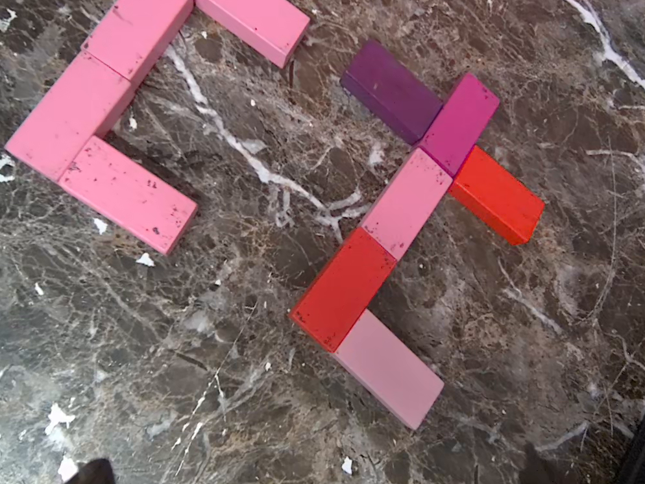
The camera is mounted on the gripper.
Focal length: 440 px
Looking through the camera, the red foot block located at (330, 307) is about 0.237 meters away.
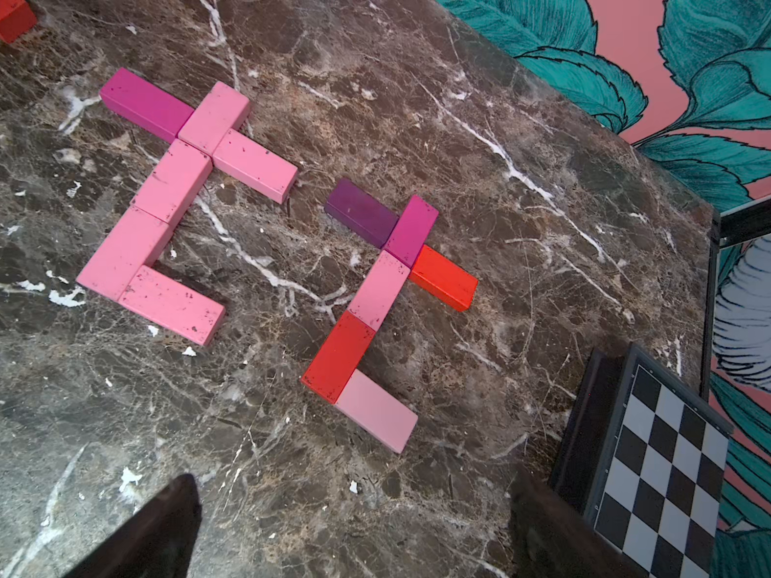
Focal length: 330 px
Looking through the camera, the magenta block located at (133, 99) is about 0.251 meters away.
